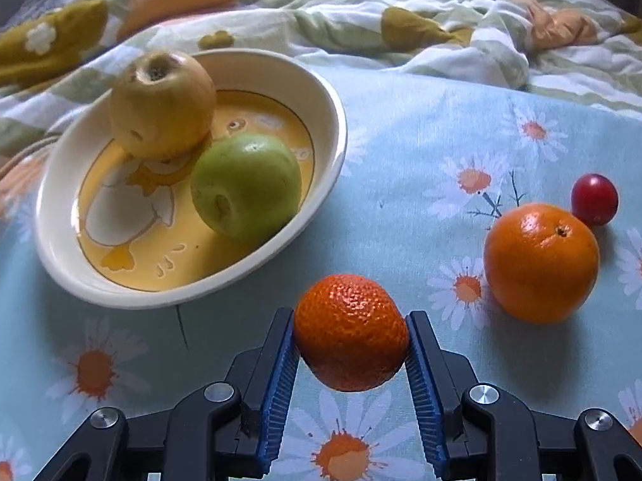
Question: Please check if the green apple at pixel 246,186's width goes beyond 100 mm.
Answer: No

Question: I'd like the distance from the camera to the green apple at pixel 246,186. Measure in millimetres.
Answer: 164 mm

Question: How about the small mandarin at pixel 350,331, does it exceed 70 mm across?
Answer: No

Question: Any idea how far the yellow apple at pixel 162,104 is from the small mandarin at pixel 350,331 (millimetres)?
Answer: 172 mm

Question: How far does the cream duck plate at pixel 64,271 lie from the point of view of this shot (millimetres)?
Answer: 156 mm

